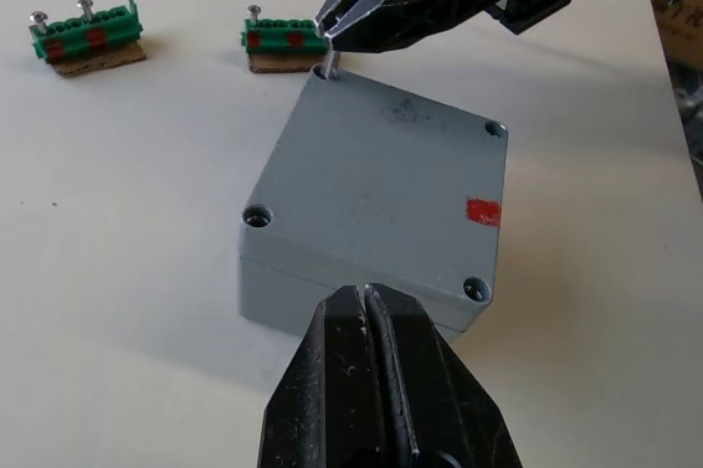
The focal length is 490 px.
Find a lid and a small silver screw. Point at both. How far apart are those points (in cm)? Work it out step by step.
Lid: at (384, 173), depth ≈ 14.9 cm
Small silver screw: at (328, 66), depth ≈ 16.5 cm
Offset in the image plane ≈ 4.3 cm
Depth offset = 16.5 − 14.9 = 1.6 cm
Straight-line distance = √(offset in the image plane² + depth offset²) = √(4.3² + 1.6²) = 4.6 cm
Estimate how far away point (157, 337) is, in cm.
16.6
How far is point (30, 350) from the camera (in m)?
0.15
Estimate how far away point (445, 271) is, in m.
0.14
